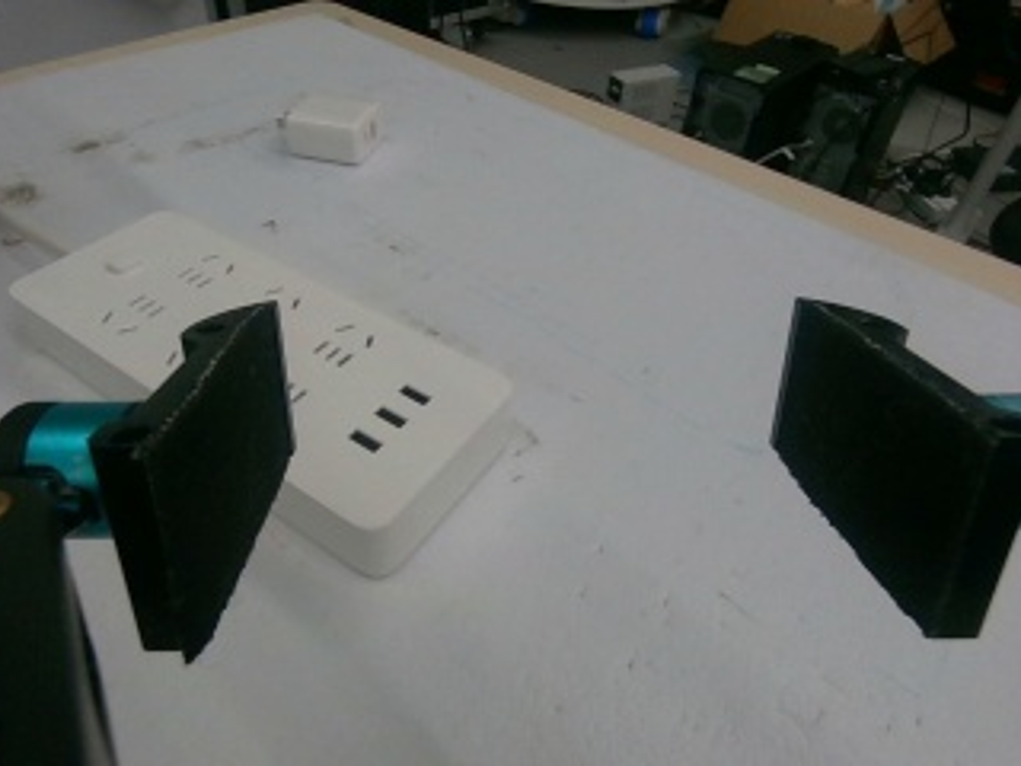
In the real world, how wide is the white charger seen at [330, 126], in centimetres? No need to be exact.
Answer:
6
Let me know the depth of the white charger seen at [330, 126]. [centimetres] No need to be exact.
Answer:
44
